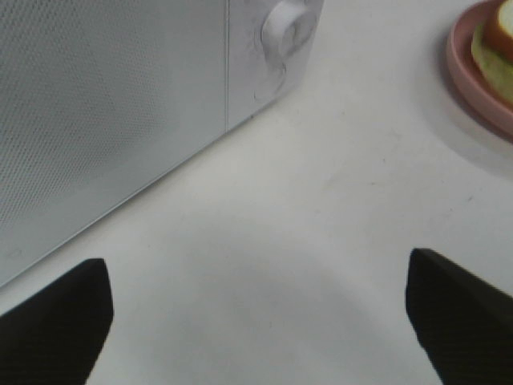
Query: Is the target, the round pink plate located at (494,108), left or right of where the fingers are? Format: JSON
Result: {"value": "right"}
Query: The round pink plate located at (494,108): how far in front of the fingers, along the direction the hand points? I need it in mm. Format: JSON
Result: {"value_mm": 240}
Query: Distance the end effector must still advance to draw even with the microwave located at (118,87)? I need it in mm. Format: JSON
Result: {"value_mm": 107}
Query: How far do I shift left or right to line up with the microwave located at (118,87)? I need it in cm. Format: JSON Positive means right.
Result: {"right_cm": -6.9}
